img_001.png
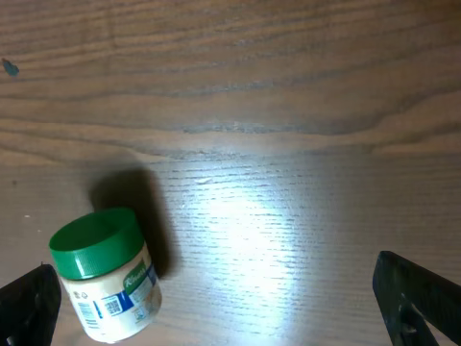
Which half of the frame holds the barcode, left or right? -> left
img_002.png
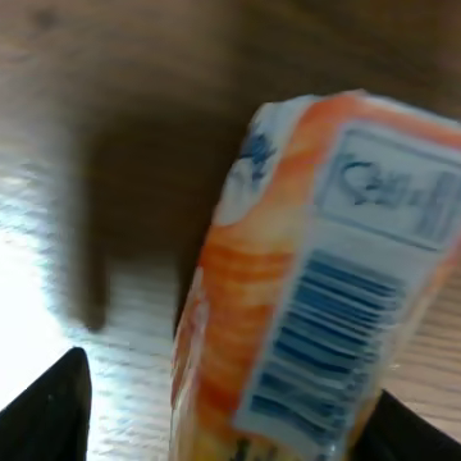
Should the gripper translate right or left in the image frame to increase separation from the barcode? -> left
